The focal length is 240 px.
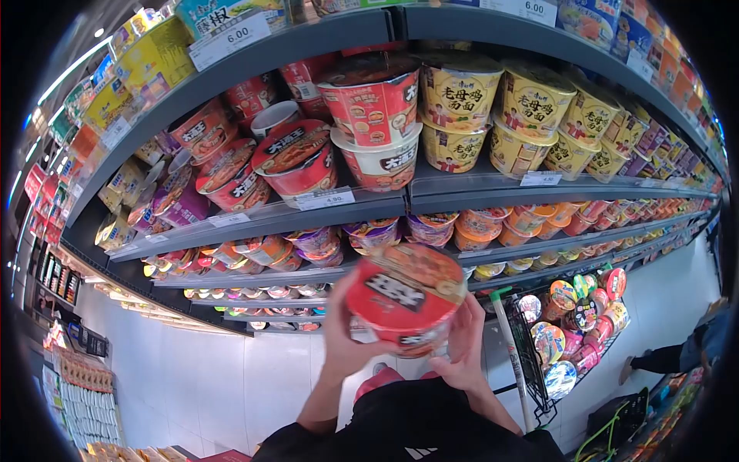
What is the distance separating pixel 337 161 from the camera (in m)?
0.414

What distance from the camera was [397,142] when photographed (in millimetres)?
313

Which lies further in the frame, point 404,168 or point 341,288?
point 404,168

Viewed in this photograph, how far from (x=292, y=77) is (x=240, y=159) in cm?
20.7

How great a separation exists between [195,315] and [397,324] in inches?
55.82

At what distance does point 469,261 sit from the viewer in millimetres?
650

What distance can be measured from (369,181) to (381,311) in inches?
8.72

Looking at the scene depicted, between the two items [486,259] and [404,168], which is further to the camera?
[486,259]

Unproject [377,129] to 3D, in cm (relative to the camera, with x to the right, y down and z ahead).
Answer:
(0.5, -14.5, 28.3)

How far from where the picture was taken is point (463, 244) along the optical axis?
61.6 centimetres

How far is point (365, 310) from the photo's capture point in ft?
0.858

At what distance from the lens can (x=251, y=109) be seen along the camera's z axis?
0.446 m

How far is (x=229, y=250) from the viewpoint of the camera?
570mm

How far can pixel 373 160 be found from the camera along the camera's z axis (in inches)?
13.27

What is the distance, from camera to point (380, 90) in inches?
9.06

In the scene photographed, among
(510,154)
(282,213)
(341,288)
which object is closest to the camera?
(341,288)

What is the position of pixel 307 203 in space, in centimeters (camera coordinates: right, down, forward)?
(-11.4, -6.7, 40.1)

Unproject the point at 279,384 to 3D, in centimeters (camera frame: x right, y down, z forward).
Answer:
(-70.5, 107.9, 146.2)

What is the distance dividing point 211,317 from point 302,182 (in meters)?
1.335

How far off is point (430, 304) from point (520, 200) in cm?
36.2

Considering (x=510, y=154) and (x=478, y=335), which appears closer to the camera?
(x=478, y=335)

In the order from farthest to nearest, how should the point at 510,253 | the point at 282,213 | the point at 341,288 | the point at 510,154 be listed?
1. the point at 510,253
2. the point at 282,213
3. the point at 510,154
4. the point at 341,288

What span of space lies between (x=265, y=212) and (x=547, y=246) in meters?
0.843
